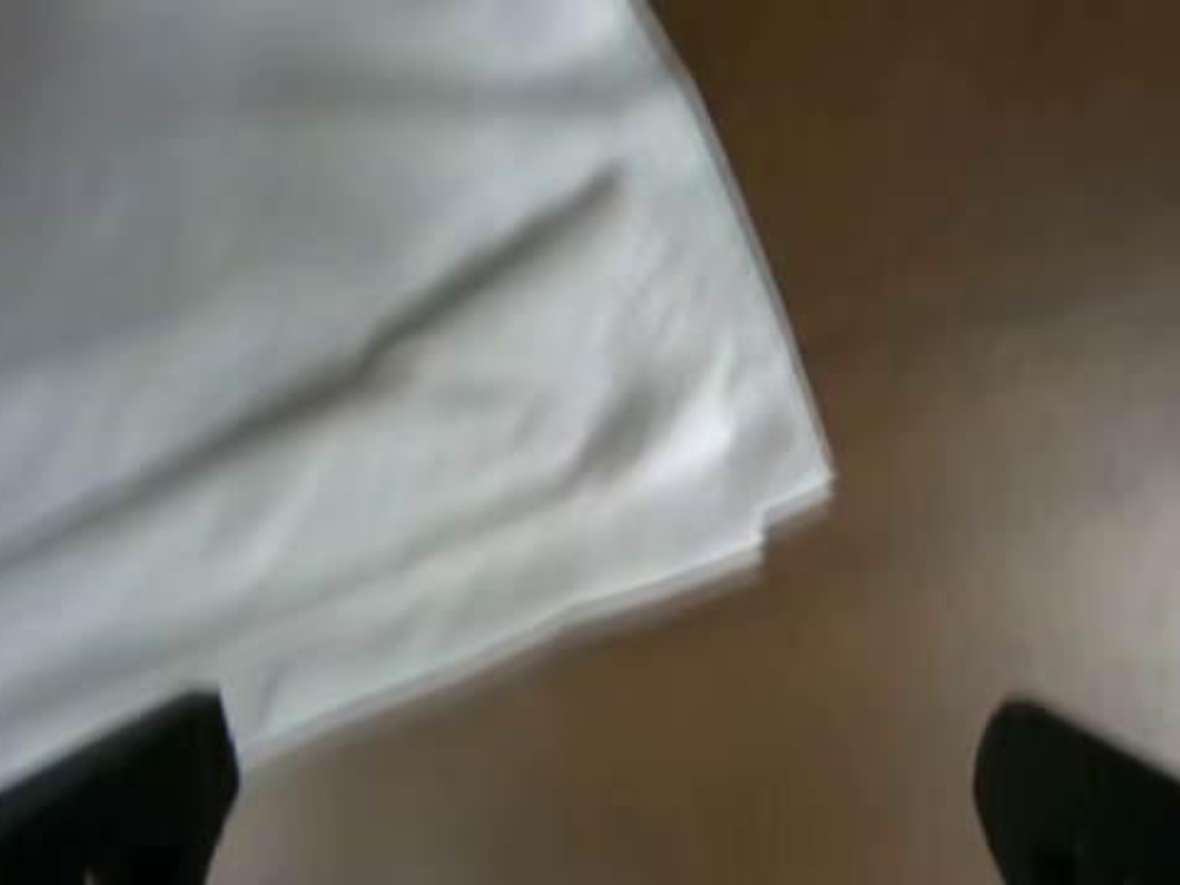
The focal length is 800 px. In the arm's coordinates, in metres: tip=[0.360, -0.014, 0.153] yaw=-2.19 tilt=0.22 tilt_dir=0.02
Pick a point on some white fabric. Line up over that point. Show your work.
White fabric: pixel (313, 392)
Where the gripper would land: (677, 425)
Gap right in the picture ≈ -0.120 m
Gap up in the picture ≈ 0.007 m
Picture right, in the arm's axes = (cos(yaw), sin(yaw)) = (cos(-2.19), sin(-2.19)) = (-0.580, -0.814)
Picture up, in the arm's axes = (-sin(yaw), cos(yaw)) = (0.814, -0.580)
Move = gap right × picture right + gap up × picture up = -0.120 × (-0.580, -0.814) + 0.007 × (0.814, -0.580) = (0.075, 0.094) m
Target = tip + move = (0.360, -0.014) + (0.075, 0.094) = (0.435, 0.080) m
Distance to move = √(0.075² + 0.094²) = 0.120 m
Already lined up (within 0.02 m)? 0.120 ≥ 0.02, so no
